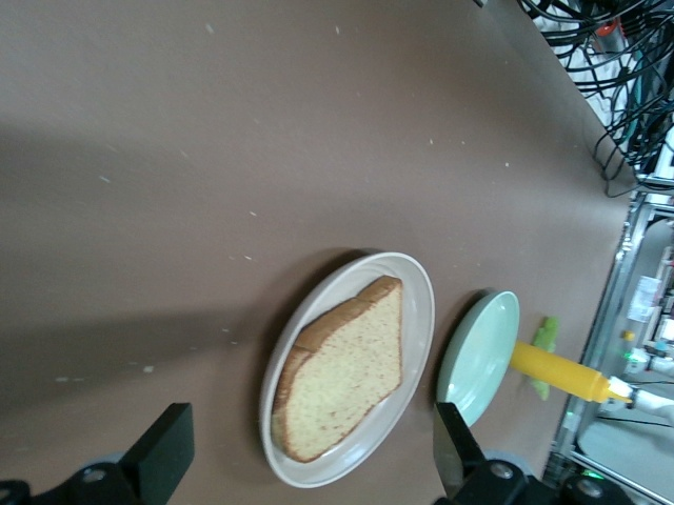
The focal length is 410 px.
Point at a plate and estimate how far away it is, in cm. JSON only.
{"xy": [422, 304], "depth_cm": 38.7}
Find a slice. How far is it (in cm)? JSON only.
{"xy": [348, 368], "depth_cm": 32.4}
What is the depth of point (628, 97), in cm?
79.7
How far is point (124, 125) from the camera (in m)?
0.183
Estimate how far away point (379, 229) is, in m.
0.342
